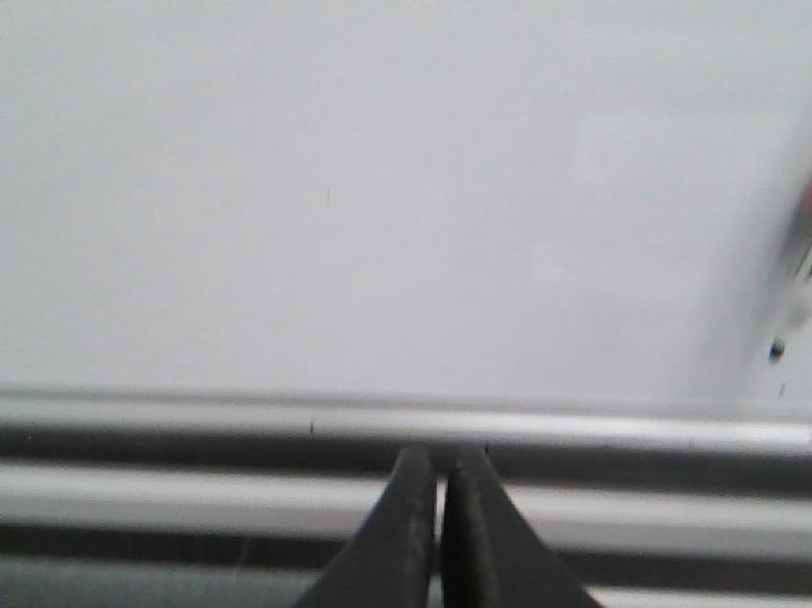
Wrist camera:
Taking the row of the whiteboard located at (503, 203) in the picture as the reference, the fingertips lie below it.
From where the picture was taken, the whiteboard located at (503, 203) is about 25.6 cm away.
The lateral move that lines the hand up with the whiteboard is 2.6 cm right.
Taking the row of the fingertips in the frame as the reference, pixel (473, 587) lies below it.
